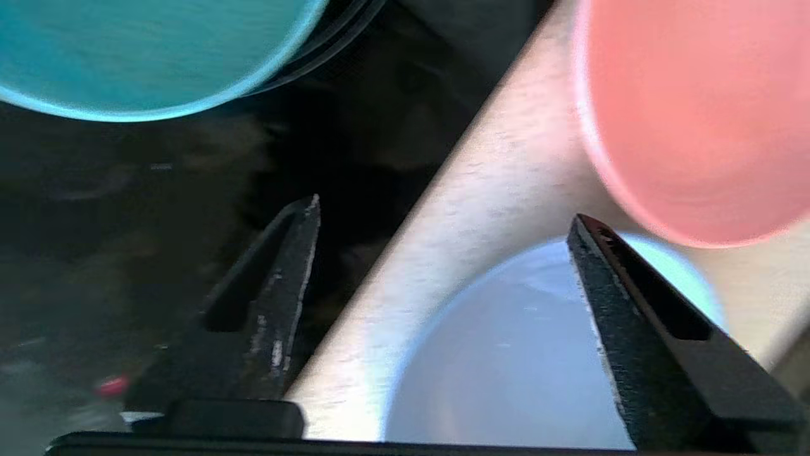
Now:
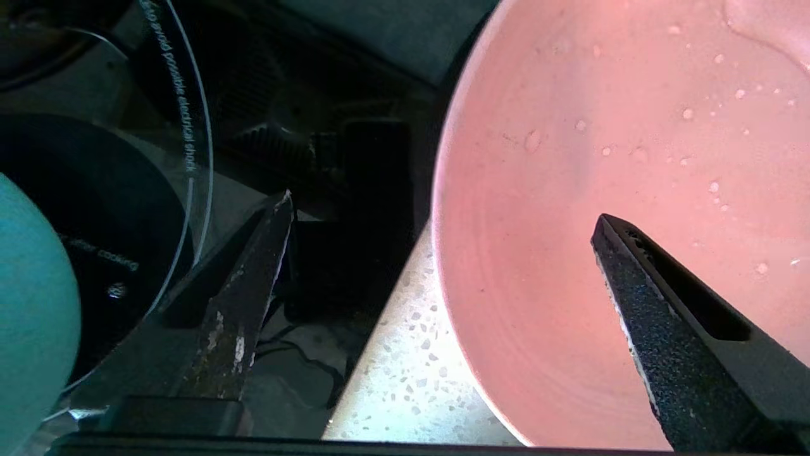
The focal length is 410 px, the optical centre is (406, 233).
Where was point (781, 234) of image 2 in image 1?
[747, 80]
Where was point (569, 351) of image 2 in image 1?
[612, 129]
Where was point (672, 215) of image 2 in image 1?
[690, 45]
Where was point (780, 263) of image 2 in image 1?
[742, 102]
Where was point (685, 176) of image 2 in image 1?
[703, 17]
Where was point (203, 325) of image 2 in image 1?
on the gripper
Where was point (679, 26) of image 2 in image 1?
out of view
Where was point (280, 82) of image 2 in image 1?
out of view
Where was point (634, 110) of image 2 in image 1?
out of view
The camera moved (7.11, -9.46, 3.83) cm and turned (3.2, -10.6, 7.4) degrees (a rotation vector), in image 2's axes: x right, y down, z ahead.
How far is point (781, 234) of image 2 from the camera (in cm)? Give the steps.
Same point in image 1: (747, 80)
Lens distortion: small
Corrected for the turn = (747, 80) rotated by (-3.2, 10.6, -7.4) degrees = (861, 24)
Disparity in y = 24 - 234 = -210 px
Pixels from centre = 24 - 233 = -209 px
Depth = (focal length · move down - pixels from centre · move ahead) / disparity = (410 · (-9.46) - (-209) · 3.83) / (-210) = (-3878.6 - (-800.47)) / (-210) = -3078.13 / (-210) = 14.7 cm
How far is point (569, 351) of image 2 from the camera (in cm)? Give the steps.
Same point in image 1: (612, 129)
Lens distortion: small
Corrected for the turn = (612, 129) rotated by (-3.2, 10.6, -7.4) degrees = (697, 109)
Disparity in y = 109 - 351 = -242 px
Pixels from centre = 109 - 233 = -124 px
Depth = (focal length · move down - pixels from centre · move ahead) / disparity = (410 · (-9.46) - (-124) · 3.83) / (-242) = (-3878.6 - (-474.92)) / (-242) = -3403.68 / (-242) = 14.1 cm
